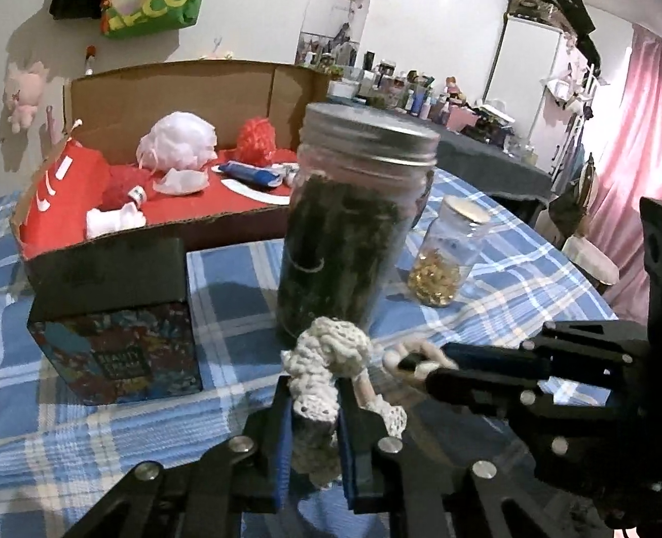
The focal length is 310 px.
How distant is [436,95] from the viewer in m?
1.366

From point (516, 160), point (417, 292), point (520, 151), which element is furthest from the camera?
point (520, 151)

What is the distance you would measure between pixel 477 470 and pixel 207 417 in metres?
0.117

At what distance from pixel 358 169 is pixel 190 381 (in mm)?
117

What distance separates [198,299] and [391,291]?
0.454ft

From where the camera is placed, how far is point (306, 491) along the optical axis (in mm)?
108

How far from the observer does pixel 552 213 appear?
1.756 m

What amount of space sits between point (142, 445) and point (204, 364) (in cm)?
5.7

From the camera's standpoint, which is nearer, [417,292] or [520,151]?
[417,292]

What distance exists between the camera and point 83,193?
229 mm

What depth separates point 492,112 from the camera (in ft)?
4.927

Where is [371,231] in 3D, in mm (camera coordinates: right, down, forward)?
(17, -15, 126)

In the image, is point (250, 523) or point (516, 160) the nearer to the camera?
point (250, 523)

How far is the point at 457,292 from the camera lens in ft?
0.786

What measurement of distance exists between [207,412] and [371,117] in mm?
148

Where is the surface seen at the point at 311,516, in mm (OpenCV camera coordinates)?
(-7, 102, 99)

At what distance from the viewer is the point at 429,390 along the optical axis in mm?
133

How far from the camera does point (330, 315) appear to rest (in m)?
0.150

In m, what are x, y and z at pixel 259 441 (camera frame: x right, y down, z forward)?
(-0.020, 0.048, 0.075)

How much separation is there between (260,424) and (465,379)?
0.090m

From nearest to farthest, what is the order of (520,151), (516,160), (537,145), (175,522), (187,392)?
(175,522) < (187,392) < (516,160) < (520,151) < (537,145)

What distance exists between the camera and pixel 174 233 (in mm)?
183
